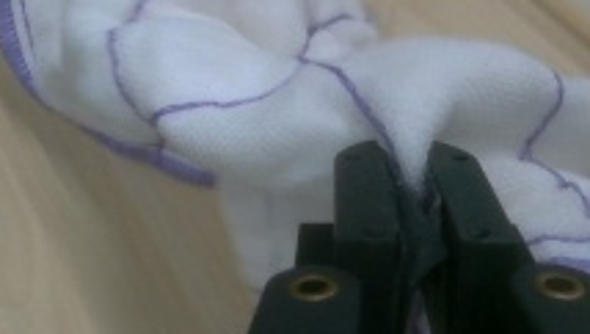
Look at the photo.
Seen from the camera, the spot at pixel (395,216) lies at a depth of 8.4 cm.
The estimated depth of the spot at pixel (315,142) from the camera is 12.2 cm.
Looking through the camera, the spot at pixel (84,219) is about 22.6 cm away.
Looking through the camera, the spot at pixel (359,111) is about 12.4 cm away.
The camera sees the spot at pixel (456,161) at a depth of 10.2 cm.
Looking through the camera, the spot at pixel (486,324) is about 7.7 cm away.
